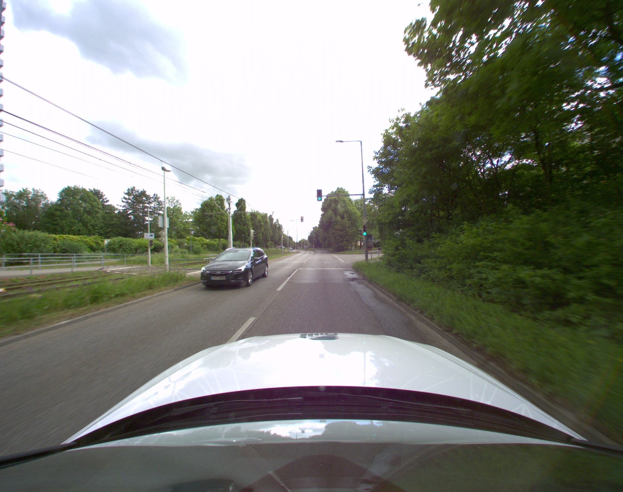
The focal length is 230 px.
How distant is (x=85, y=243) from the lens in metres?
22.0

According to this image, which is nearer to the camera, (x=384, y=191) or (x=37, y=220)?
(x=384, y=191)

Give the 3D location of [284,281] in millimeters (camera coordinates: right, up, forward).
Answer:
(-1330, -1569, 10022)

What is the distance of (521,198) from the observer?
10283 mm

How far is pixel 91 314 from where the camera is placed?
5155mm

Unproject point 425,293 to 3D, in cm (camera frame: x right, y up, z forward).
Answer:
(251, -112, 536)

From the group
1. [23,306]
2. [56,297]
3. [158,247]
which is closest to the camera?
[23,306]

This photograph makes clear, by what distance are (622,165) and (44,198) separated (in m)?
113

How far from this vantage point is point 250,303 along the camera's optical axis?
20.6 feet

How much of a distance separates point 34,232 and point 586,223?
97.3 feet

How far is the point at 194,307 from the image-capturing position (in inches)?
230

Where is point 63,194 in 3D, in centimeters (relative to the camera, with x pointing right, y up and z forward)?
(-7073, 1372, 6524)

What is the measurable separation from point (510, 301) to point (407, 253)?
5.37 m

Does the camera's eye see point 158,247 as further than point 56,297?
Yes

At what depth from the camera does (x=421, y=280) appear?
750 centimetres

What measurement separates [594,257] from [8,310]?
10218mm

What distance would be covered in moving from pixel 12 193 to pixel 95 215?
904 inches

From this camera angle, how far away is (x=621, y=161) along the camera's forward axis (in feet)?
29.7

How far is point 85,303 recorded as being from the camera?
562 cm

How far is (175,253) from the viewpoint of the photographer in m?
26.0

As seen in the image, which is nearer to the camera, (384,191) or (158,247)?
(384,191)

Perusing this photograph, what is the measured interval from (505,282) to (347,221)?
165 ft

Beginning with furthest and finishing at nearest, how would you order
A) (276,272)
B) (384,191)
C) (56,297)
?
(384,191) > (276,272) > (56,297)
